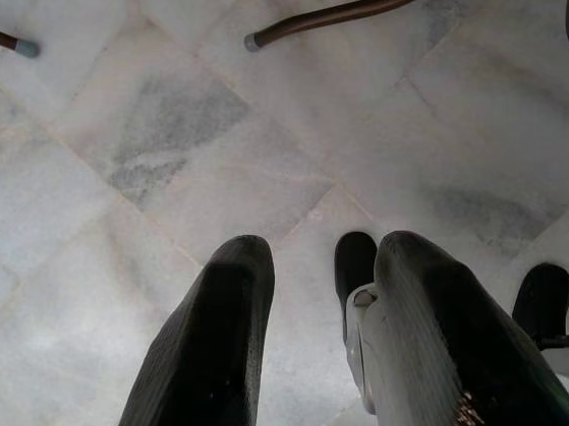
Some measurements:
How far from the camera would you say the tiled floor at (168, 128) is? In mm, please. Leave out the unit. 704
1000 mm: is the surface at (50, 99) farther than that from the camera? no
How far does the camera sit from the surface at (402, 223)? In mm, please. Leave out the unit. 664
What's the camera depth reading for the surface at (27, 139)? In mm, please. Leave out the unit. 735
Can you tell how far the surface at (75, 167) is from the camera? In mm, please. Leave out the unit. 724
